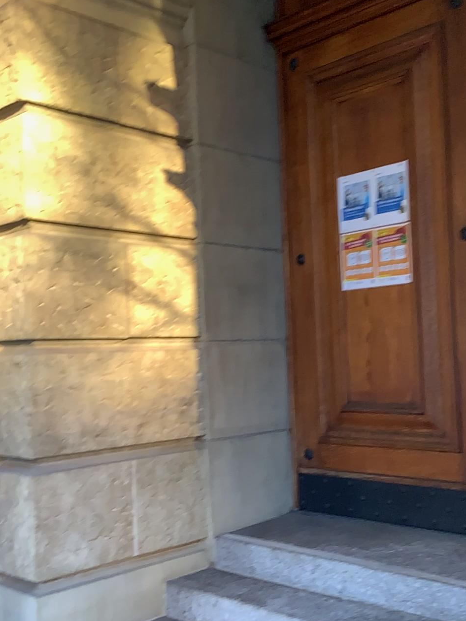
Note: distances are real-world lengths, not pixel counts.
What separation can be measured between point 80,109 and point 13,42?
40cm

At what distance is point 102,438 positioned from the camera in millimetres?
3564

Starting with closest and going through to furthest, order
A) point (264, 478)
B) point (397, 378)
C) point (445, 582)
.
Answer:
point (445, 582), point (397, 378), point (264, 478)

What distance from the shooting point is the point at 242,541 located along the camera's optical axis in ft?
12.7

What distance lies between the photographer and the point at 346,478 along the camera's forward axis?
4135 mm

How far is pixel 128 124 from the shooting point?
3.80 m

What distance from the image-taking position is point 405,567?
10.6 ft

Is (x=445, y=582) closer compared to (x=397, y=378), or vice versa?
(x=445, y=582)

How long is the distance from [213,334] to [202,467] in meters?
0.68

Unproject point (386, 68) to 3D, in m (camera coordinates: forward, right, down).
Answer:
(4.01, 0.78, -1.22)

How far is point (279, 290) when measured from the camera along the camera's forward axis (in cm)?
444

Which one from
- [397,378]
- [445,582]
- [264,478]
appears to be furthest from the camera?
[264,478]

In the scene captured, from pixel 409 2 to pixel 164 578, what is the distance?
304cm

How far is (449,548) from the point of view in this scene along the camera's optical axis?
340cm

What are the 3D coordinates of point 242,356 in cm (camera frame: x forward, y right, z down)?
(419, 5, 25)

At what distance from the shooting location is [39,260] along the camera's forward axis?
3377 mm

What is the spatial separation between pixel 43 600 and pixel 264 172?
251 centimetres

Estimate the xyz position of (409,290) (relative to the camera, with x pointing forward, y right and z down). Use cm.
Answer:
(388, 87, -10)

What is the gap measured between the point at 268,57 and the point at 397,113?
0.94m

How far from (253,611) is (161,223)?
73.4 inches

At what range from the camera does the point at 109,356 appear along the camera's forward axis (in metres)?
3.61
